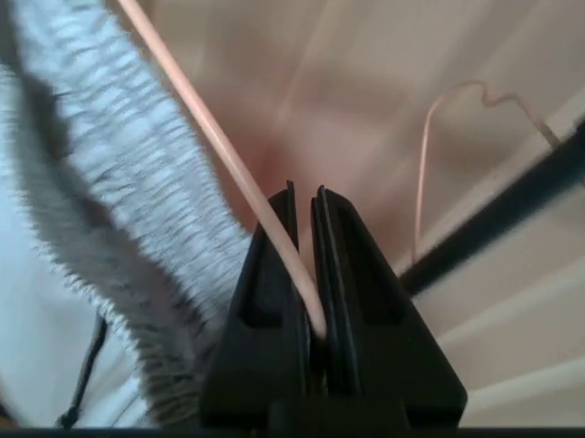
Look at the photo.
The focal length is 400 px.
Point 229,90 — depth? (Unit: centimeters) About 51.4 centimeters from the camera.
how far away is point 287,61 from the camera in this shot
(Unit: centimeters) 46.0 centimeters from the camera.
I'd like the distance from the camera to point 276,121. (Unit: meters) Maybe 0.534 meters.
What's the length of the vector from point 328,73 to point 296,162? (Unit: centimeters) About 15.4 centimeters apart.
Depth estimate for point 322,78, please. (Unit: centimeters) 46.8 centimeters.
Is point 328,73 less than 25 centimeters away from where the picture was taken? no
